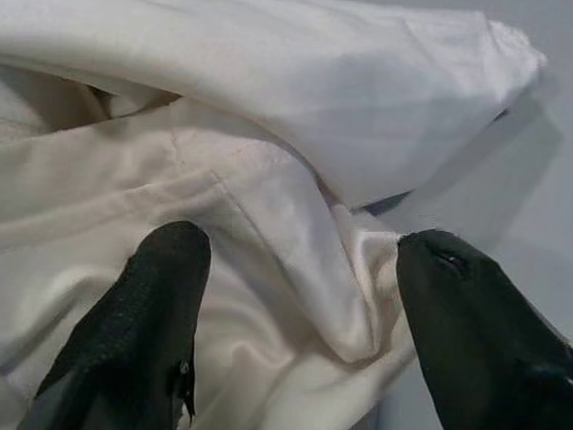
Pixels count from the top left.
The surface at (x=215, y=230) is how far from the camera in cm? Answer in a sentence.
The camera sees the surface at (x=215, y=230) at a depth of 10.8cm.
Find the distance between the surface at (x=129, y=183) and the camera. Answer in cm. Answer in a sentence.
The camera sees the surface at (x=129, y=183) at a depth of 10.9cm.
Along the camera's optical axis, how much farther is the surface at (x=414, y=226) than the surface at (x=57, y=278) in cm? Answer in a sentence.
The surface at (x=414, y=226) is more remote from the camera than the surface at (x=57, y=278) by 6.8cm.
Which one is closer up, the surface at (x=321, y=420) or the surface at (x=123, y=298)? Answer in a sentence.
Depth-wise, of the surface at (x=321, y=420) and the surface at (x=123, y=298), the nearer is the surface at (x=123, y=298).
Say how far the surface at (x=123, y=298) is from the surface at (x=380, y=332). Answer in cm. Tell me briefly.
Straight-line distance, the surface at (x=123, y=298) to the surface at (x=380, y=332): 7.1cm.
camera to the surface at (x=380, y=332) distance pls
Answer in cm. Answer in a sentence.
Relative to the camera, the surface at (x=380, y=332) sits at a depth of 11.4cm.
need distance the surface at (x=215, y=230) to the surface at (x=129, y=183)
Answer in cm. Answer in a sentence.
The Euclidean distance from the surface at (x=215, y=230) to the surface at (x=129, y=183) measures 2.6cm.
